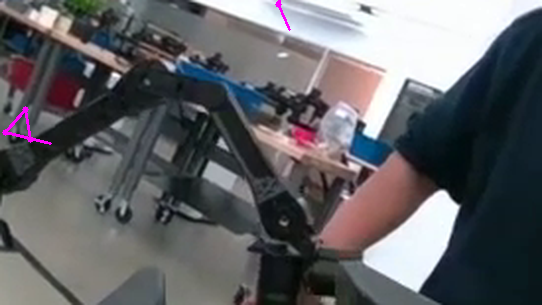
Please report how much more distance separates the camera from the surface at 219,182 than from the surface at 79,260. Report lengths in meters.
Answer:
1.44
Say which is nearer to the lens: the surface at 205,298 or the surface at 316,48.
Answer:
surface at 205,298
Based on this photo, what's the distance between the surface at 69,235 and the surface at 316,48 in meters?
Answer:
2.87
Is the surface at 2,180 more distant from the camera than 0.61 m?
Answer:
Yes
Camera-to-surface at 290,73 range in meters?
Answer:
5.48
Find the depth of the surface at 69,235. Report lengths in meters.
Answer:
3.41
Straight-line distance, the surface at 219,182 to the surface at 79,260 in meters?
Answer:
1.60
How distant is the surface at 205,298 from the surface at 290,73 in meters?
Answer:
2.57
